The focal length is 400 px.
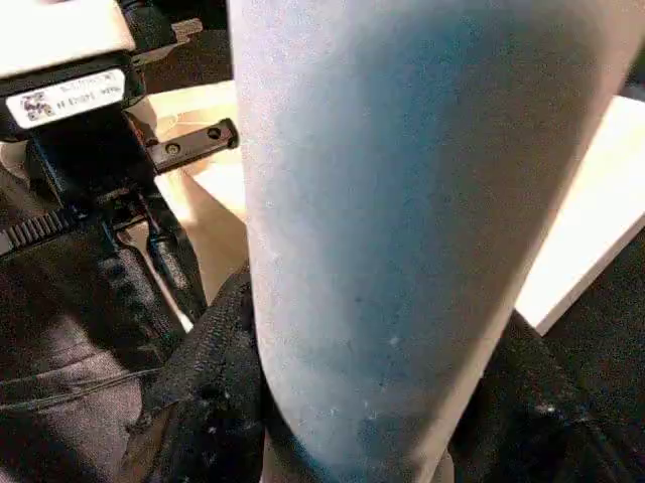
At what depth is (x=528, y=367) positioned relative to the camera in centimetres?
6.9

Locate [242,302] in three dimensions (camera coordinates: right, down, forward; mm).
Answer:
(-15, 11, 81)

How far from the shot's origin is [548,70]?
0.123 ft

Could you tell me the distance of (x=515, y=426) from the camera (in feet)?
0.21

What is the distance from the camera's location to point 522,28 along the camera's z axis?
0.04 metres

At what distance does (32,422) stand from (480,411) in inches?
6.48

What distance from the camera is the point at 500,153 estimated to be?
0.04m

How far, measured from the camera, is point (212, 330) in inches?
2.90

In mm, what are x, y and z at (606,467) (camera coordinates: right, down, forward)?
(40, 30, 54)

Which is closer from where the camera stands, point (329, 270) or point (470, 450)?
point (329, 270)

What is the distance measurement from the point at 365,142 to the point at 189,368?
0.153 feet

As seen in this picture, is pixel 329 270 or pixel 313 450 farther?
pixel 313 450

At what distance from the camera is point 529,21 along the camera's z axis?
0.04 m

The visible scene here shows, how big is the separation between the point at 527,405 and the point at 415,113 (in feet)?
0.17

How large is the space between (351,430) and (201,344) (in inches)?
1.17

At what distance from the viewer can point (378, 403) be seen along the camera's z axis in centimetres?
6.3
